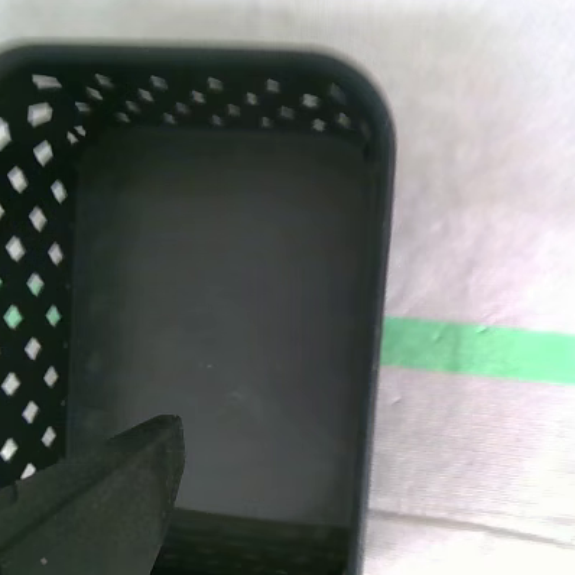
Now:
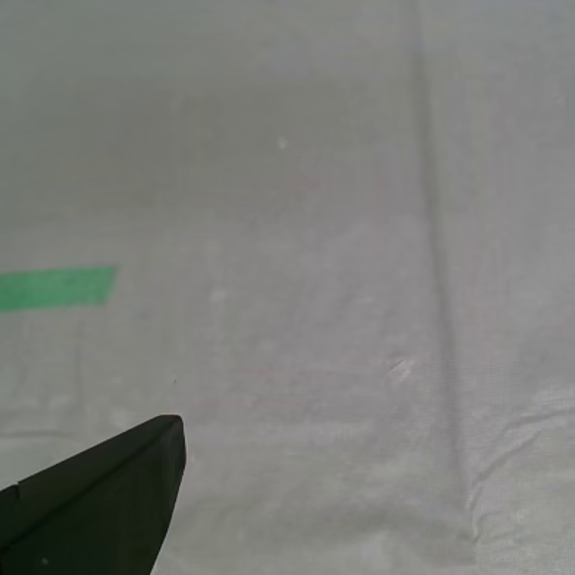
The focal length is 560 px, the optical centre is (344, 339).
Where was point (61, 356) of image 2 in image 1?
out of view
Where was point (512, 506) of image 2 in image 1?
out of view
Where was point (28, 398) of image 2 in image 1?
out of view
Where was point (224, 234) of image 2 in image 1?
out of view
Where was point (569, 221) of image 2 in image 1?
out of view
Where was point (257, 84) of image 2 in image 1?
out of view
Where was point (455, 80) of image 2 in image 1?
out of view
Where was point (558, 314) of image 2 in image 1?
out of view
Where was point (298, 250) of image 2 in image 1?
out of view
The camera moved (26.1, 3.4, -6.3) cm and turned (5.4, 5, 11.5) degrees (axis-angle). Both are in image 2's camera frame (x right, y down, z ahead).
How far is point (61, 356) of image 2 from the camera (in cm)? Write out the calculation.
In image 1: out of view, so can't triangulate
Depth by eye ≈ 27.9 cm
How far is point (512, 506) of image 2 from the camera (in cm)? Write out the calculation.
In image 1: out of view, so can't triangulate
Depth by eye ≈ 27.5 cm
